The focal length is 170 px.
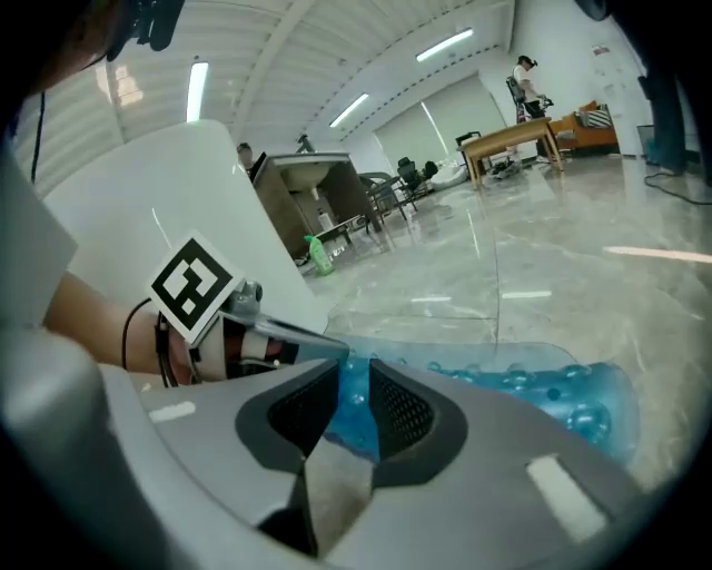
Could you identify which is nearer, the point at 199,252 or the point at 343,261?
the point at 199,252

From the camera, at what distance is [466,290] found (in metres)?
0.285

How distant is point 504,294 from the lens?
0.733 feet

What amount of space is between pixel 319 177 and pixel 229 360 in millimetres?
1455

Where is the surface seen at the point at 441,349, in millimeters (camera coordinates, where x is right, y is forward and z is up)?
(116, 208, -90)

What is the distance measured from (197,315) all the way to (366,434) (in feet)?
0.634

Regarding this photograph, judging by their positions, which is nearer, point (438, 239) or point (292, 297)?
point (292, 297)

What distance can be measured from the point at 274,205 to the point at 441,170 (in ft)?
14.493

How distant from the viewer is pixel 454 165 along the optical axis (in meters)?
3.507

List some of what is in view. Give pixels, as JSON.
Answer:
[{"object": "mat", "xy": [534, 385]}]

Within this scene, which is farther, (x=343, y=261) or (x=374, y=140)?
(x=374, y=140)

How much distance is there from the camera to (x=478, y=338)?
0.188 metres

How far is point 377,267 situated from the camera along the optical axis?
63.4cm

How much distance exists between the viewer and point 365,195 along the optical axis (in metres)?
1.380

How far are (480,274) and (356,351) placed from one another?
0.285m

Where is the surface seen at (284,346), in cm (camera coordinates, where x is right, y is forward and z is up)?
(-6.1, 13.5, -5.5)

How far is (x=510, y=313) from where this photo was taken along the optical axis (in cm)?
19.0

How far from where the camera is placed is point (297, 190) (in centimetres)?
126.9
